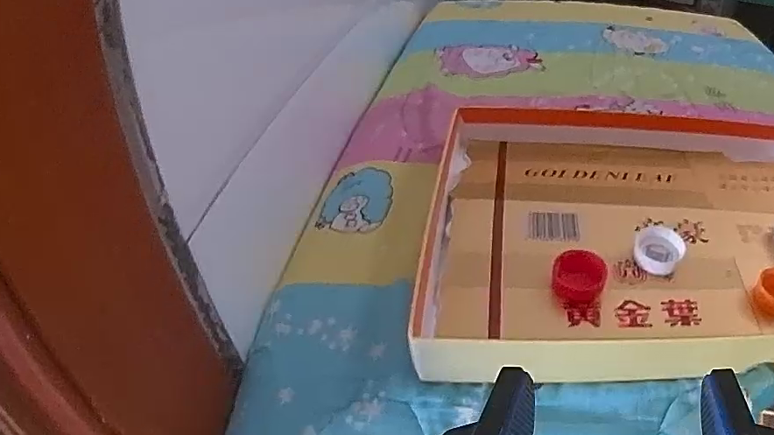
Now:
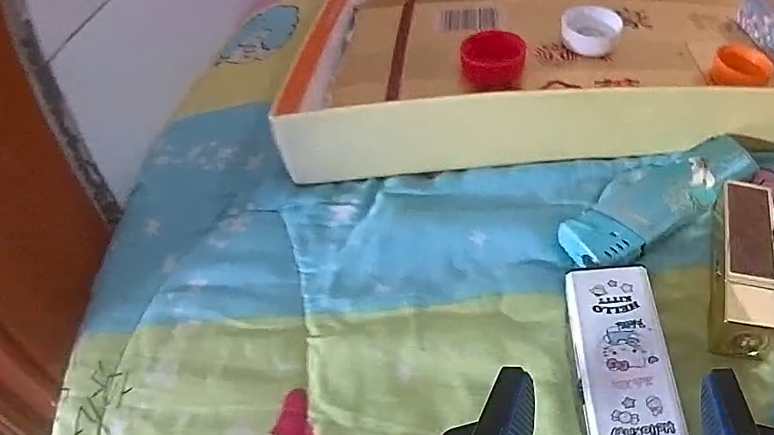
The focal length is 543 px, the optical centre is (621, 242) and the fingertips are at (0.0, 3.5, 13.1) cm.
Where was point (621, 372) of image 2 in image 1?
out of view
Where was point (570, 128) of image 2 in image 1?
[645, 361]
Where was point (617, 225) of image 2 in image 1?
out of view
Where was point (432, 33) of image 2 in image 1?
[523, 237]
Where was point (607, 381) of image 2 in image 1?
out of view
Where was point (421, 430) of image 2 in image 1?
out of view
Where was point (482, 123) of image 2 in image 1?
[581, 358]
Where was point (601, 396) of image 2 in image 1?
out of view
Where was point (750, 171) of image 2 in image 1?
out of view
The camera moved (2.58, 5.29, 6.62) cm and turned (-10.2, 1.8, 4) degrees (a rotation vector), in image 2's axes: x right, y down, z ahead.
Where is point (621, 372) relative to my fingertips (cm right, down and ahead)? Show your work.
Same point in image 1: out of view, so can't triangulate
Depth by eye ≈ 14.3 cm
Right of the camera = (x - centre x) · depth / focal length = (621 - 621) · 14.3 / 543 = 0.0 cm
Down from the camera = (y - centre y) · depth / focal length = (372 - 242) · 14.3 / 543 = 3.4 cm
From the fingertips = (right, down, depth) - fingertips = (0.0, 3.4, 14.3) - (0.0, 3.5, 13.1) = (0.0, -0.1, 1.2) cm
Between the fingers? maybe
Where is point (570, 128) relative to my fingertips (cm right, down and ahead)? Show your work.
Same point in image 1: (645, 361)
Lens distortion: small
Corrected for the turn = (645, 361) rotated by (10.2, -1.8, -4) degrees = (632, 261)
Disparity in y = 261 - 128 = 133 px
Pixels from centre = 261 - 242 = 19 px
Depth = (focal length · move down - pixels from centre · move ahead) / disparity = (543 · 5.29 - 19 · 6.62) / 133 = (2872.47 - 125.78) / 133 = 2746.69 / 133 = 20.7 cm
Right of the camera = (x - centre x) · depth / focal length = (570 - 621) · 20.7 / 543 = -1.9 cm
Down from the camera = (y - centre y) · depth / focal length = (128 - 242) · 20.7 / 543 = -4.3 cm
From the fingertips = (right, down, depth) - fingertips = (-1.9, -4.3, 20.7) - (0.0, 3.5, 13.1) = (-1.9, -7.8, 7.6) cm
Between the fingers? no
